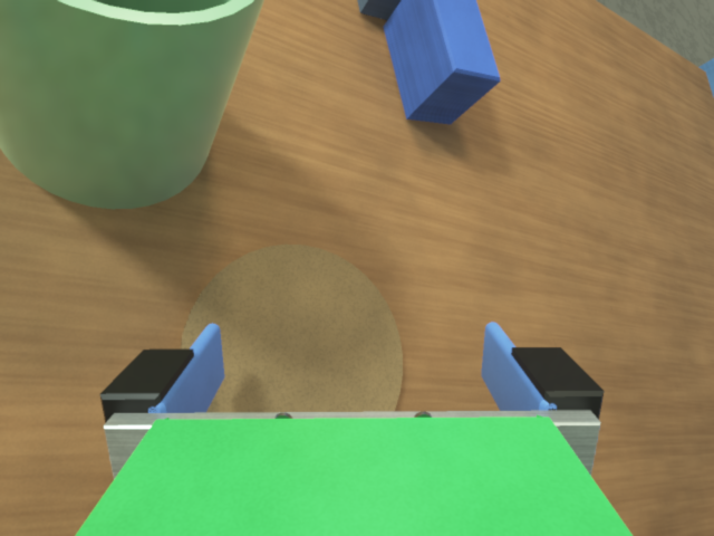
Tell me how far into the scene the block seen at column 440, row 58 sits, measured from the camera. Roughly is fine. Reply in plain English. From the lens, the block seen at column 440, row 58 is about 243 millimetres away.
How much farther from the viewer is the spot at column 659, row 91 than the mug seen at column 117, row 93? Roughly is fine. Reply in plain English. The spot at column 659, row 91 is farther from the camera than the mug seen at column 117, row 93 by 350 millimetres.
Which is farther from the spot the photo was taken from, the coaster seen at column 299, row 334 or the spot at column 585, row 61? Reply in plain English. In terms of distance to the camera, between the coaster seen at column 299, row 334 and the spot at column 585, row 61 the larger belongs to the spot at column 585, row 61.
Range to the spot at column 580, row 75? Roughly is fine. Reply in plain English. The z-distance from the camera to the spot at column 580, row 75 is 395 millimetres.
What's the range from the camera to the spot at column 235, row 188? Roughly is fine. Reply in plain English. The spot at column 235, row 188 is at a depth of 208 millimetres.
